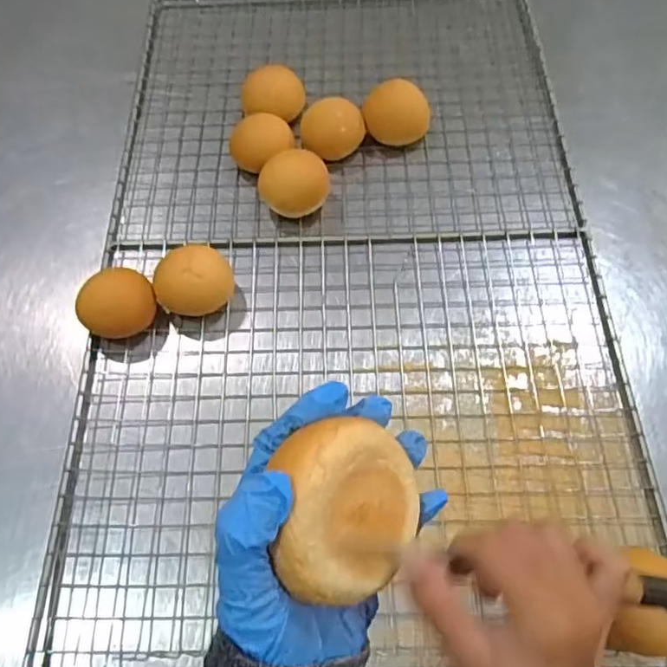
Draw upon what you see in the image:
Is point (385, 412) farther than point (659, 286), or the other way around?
point (659, 286)

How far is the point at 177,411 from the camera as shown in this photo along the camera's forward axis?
583 mm

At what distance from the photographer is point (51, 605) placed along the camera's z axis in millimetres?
485

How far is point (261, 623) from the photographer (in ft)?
0.742

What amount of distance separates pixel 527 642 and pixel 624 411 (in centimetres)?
39.4

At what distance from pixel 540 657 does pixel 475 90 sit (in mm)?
732

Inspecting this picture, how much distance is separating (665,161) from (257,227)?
48.6cm

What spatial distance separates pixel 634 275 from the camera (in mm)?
644

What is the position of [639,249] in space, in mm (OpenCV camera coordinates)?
(336, -92, 663)

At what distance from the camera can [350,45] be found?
0.850m

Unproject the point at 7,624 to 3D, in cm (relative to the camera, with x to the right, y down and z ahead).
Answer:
(-27.7, 24.7, 48.8)

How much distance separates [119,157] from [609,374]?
24.36 inches

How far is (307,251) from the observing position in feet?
2.208

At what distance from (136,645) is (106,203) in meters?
0.483

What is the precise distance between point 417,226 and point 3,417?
48.1cm

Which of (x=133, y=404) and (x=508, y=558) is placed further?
(x=133, y=404)

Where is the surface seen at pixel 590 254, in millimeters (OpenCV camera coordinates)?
(281, -86, 660)

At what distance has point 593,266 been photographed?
0.652 metres

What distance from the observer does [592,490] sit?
53.2 centimetres

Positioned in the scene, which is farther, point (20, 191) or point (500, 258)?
point (20, 191)

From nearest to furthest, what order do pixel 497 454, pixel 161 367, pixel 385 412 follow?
pixel 385 412, pixel 497 454, pixel 161 367

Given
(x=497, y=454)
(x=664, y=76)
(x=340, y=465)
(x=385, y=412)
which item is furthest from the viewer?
(x=664, y=76)

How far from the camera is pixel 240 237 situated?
0.683 metres
